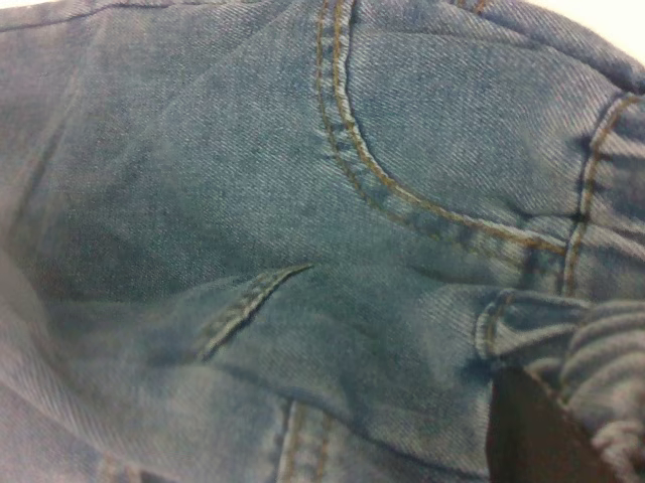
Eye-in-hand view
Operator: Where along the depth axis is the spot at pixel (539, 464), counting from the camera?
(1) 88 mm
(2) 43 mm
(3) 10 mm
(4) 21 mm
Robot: (1)
